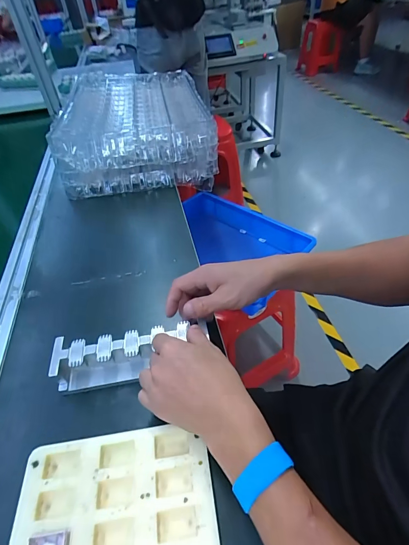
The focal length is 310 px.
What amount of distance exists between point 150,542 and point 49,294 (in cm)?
37.5

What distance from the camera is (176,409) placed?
0.28 meters

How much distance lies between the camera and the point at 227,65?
1.97 meters

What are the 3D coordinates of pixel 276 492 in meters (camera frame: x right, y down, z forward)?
(0.053, 0.163, 0.229)

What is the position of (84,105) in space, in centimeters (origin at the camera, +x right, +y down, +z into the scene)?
(-33.3, -46.6, 86.7)

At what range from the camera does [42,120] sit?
47.60 inches

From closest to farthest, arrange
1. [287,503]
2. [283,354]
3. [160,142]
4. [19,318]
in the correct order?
[287,503] < [19,318] < [160,142] < [283,354]

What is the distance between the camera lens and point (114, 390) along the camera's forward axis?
1.262ft

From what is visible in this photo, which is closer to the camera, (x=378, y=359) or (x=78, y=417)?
(x=78, y=417)

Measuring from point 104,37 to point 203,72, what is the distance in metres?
1.08

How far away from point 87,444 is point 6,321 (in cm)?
25.9

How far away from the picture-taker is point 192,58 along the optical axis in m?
1.62

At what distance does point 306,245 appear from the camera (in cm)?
86.0

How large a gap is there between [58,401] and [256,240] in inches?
28.48

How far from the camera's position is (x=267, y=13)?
6.783ft

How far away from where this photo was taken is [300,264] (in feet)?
1.26

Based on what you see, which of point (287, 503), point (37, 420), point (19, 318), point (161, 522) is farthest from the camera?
point (19, 318)

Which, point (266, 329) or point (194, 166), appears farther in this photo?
point (266, 329)

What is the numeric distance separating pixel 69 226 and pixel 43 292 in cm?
18.6

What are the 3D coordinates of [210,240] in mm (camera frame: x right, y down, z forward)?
(21, -103, 1002)

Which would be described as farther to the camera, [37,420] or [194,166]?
[194,166]

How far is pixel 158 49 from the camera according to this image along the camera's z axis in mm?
1412

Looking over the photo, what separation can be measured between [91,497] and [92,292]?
11.53 inches
